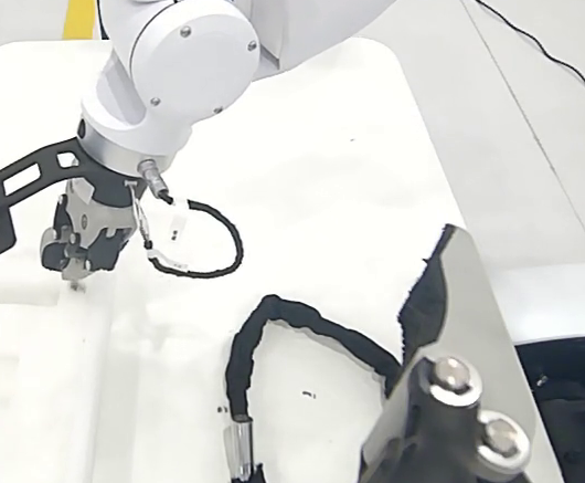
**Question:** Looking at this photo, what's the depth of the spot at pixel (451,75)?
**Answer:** 178.9 centimeters

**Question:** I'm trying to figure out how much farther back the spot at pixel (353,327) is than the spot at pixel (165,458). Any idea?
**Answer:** 10.4 centimeters

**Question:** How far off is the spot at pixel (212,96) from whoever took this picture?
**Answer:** 30.3 centimeters

